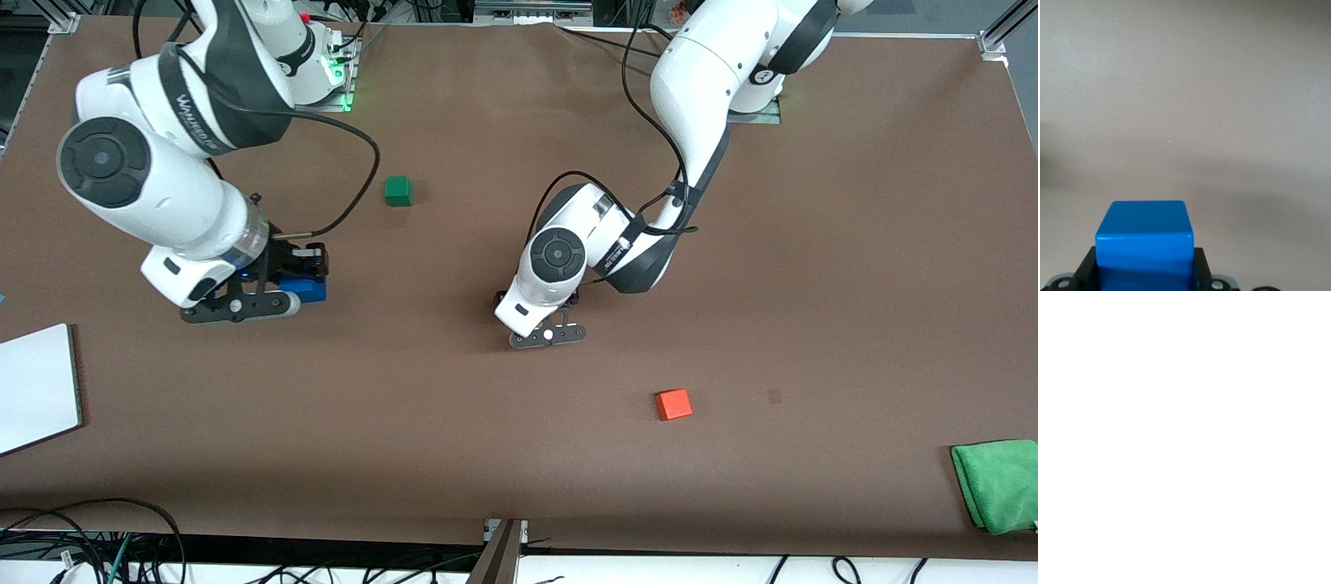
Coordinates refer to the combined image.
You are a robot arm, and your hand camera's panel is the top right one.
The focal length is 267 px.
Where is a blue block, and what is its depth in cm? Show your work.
Pixel: (1144, 264)
Edge pixels: (1096, 260), (1193, 259)
Size in the image = √((1193 − 1096)² + (260 − 259)²) = 97 px
Actual size ≈ 4.9 cm
Distance from the camera = focal length × actual size / size in the image = 267 × 4.9 / 97 = 13.5 cm
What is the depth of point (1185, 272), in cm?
13.7
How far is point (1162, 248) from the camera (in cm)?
13.4
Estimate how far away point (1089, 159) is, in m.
0.483
